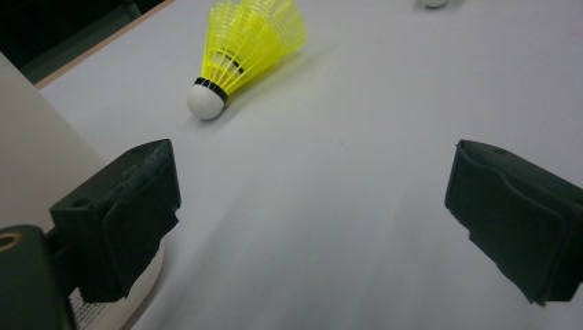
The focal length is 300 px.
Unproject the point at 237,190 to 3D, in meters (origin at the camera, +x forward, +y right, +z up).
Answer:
(0.177, -0.032, -0.015)

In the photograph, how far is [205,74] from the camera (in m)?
0.217

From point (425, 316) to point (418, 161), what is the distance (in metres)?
0.079

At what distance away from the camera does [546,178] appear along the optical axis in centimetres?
6.6

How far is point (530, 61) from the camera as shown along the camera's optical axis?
0.193 meters

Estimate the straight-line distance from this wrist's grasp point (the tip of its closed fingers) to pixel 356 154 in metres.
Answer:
0.069

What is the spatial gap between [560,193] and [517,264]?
0.063 ft

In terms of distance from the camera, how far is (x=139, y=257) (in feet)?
0.242

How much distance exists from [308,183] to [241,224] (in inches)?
1.70

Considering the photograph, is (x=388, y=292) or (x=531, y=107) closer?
(x=388, y=292)

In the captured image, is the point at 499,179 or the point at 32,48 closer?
the point at 499,179

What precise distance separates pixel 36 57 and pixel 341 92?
1723mm

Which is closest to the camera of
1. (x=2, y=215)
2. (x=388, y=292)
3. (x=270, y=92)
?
(x=2, y=215)

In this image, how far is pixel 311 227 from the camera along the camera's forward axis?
149mm

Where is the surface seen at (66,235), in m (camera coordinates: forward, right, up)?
(0.062, -0.047, -0.015)

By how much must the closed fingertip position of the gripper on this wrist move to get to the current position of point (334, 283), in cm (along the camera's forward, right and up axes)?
(1.7, 0.9, -4.9)

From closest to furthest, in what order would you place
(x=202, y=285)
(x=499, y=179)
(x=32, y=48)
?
(x=499, y=179) → (x=202, y=285) → (x=32, y=48)

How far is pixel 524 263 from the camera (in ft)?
0.218

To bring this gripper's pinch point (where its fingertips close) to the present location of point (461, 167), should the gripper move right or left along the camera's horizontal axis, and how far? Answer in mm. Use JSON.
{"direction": "right", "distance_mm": 37}

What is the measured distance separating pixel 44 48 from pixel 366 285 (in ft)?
5.963

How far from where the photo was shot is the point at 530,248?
2.53 inches

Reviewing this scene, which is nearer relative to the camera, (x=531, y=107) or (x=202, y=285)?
(x=202, y=285)

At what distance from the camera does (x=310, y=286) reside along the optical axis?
13.0 cm

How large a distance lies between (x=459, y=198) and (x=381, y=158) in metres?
0.084

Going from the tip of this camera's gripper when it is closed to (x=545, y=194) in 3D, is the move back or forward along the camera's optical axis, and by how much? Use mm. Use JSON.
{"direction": "back", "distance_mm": 51}

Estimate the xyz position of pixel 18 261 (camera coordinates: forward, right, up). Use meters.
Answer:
(0.054, -0.050, -0.018)

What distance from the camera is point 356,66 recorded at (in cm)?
23.3
